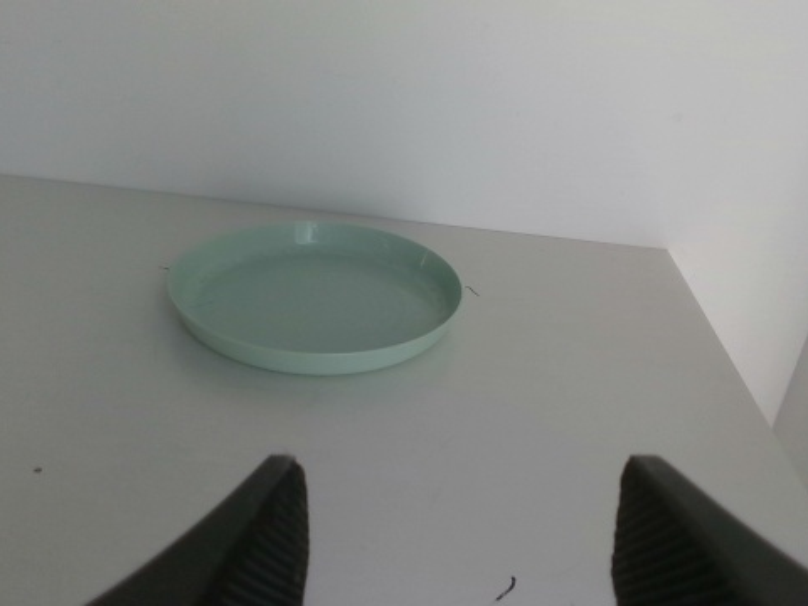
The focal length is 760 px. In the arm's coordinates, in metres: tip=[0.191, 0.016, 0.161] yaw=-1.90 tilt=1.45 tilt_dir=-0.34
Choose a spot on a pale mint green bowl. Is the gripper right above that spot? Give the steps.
Pale mint green bowl: at (310, 297)
Spot straight below the gripper: below the image
Gap right in the image ≈ -0.071 m
Gap up in the image ≈ 0.354 m
Image right, in the arm's axes = (cos(yaw), sin(yaw)) = (cos(-1.90), sin(-1.90)) = (-0.323, -0.946)
Image up, in the arm's axes = (-sin(yaw), cos(yaw)) = (0.946, -0.323)
Move = gap right * image right + gap up * image up = -0.071 * (-0.323, -0.946) + 0.354 * (0.946, -0.323) = (0.358, -0.047) m
New position = tip + move = (0.191, 0.016) + (0.358, -0.047) = (0.549, -0.031) m
Length of the move = sqrt(0.358^2 + (-0.047)^2) = 0.361 m
Lined up (within 0.02 m)? 0.361 >= 0.02, so no
